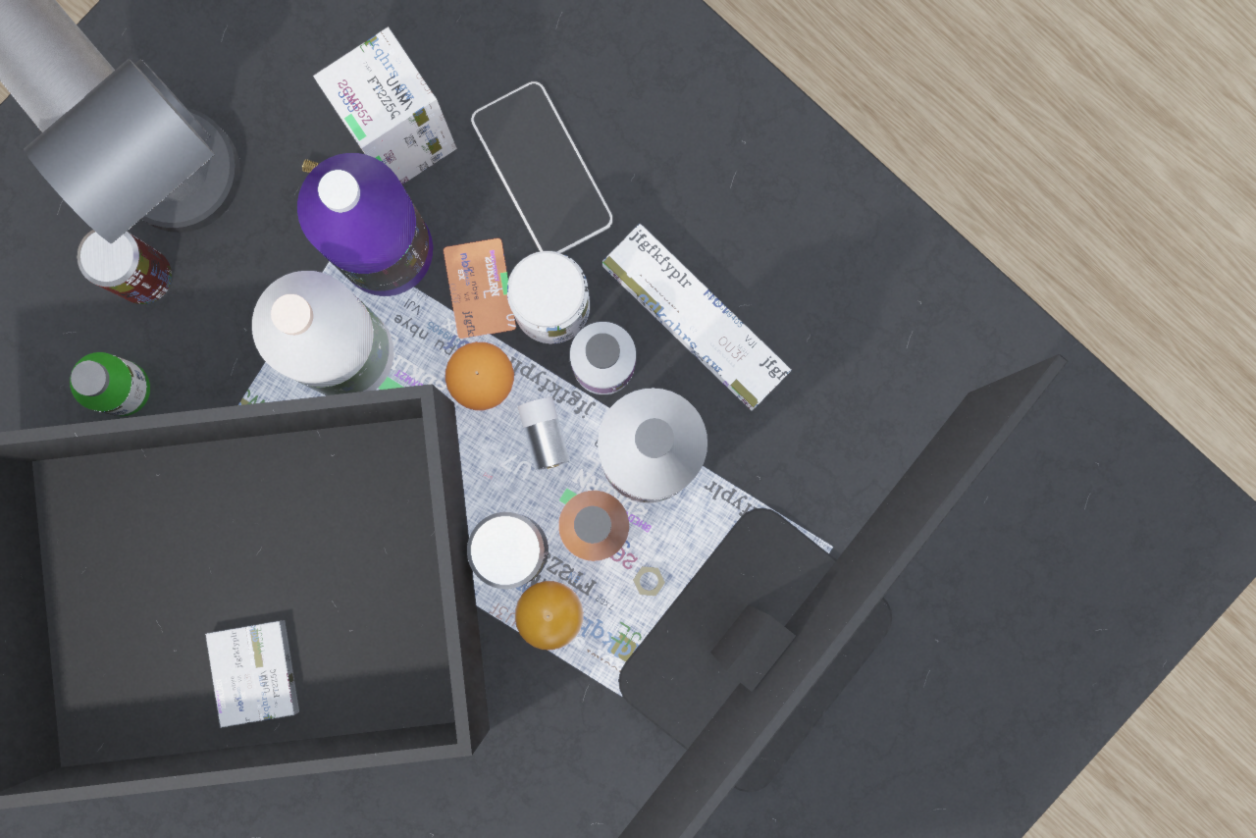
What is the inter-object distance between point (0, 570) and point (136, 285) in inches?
10.69

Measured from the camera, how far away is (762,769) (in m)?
1.80

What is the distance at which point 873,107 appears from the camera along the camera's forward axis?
2.73 metres

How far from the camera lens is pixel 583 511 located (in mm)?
1592

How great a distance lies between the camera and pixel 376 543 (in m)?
1.82

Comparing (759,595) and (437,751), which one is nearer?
(437,751)

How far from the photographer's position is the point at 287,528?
1817 millimetres

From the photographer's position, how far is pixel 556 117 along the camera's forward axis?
1838 millimetres

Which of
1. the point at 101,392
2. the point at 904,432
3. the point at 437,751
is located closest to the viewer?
the point at 437,751

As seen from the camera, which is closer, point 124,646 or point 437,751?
point 437,751

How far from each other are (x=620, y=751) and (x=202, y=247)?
0.60 metres

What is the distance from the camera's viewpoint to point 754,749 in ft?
4.35

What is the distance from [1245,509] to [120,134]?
107.6 centimetres

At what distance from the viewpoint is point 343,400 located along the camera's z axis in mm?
1607

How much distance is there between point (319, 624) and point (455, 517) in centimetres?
20.6

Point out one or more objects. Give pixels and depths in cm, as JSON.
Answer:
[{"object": "box", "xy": [388, 106], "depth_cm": 163.6}, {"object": "can", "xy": [125, 267], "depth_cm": 170.2}]

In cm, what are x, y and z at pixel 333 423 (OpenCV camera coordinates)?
(-26.3, 0.4, 177.2)

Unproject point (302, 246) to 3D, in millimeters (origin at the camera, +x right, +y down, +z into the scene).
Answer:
(-301, -159, 1838)
